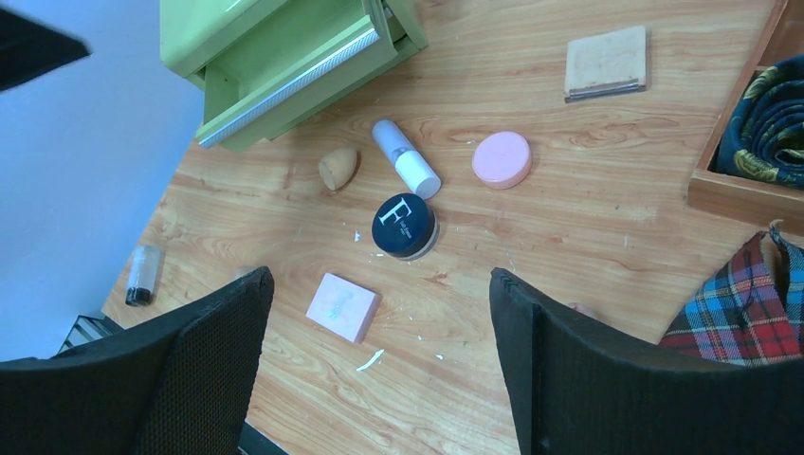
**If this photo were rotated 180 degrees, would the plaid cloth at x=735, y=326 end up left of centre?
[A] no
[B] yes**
B

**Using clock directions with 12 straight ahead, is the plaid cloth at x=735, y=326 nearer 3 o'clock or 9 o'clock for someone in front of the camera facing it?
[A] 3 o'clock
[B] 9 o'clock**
B

